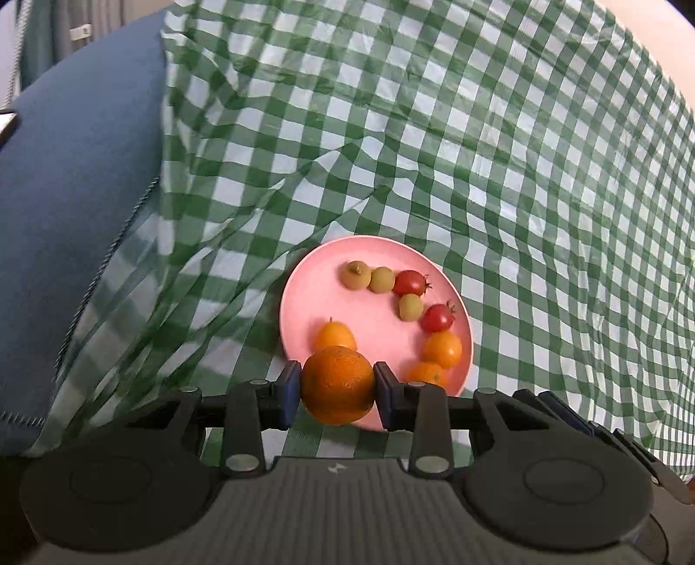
Depth of point (327, 359) from the viewer?
A) 0.080m
B) 0.131m
C) 0.049m
D) 0.214m
B
Which object lies further away from the lens, the pink plate at pixel (303, 304) or point (438, 160)?
A) the pink plate at pixel (303, 304)
B) point (438, 160)
B
What is the distance between the camera and point (110, 274)?
A) 0.340m
B) 0.234m
B
how much further is point (250, 62) than point (168, 152) from the cam
A) 0.211m
B) 0.434m
C) 0.102m
D) 0.895m
C
So how far away from us is point (85, 194) in this picture?
A) 1.647m
B) 0.791m
C) 0.380m
D) 0.183m
D
What depth would a depth sensor at the camera report for point (385, 271)?
A) 0.571m
B) 0.324m
B
how far apart point (438, 160) and the pink plate at pixel (303, 304)
A) 0.327m
B) 0.163m
A
